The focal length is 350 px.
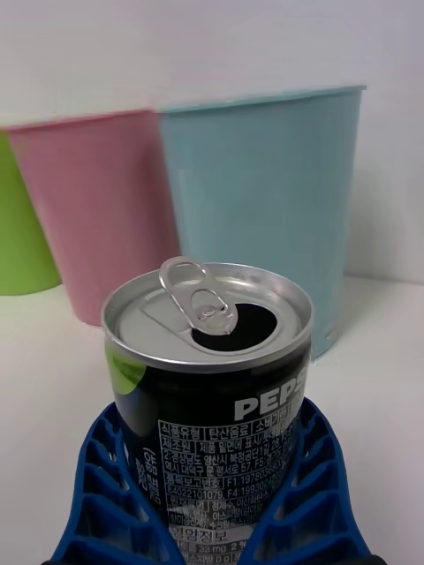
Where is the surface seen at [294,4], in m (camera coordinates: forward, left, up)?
(0.339, -0.085, 0.277)

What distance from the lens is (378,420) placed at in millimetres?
258

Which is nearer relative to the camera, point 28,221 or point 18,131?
point 18,131

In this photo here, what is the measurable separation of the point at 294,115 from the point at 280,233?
0.08 meters

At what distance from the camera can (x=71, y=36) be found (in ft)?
1.50

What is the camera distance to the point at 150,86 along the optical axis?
0.44 metres

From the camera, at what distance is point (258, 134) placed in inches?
8.44

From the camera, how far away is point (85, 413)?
0.29 metres

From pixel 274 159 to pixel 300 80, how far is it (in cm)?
20.7

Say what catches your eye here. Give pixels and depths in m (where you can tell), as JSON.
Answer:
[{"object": "pink bin", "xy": [97, 213], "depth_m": 0.341}, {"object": "can", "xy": [213, 371]}, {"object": "light blue bin", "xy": [265, 194], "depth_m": 0.236}]

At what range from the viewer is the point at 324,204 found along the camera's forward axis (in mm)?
249

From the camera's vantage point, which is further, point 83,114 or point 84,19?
point 83,114

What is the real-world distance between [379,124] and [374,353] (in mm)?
234

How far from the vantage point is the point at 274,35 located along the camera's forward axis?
0.36 metres

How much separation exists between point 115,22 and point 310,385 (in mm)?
475

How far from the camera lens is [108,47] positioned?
0.44m

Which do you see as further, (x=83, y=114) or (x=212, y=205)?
(x=83, y=114)

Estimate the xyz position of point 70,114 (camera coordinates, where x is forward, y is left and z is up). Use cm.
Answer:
(52.0, 20.9, 25.9)
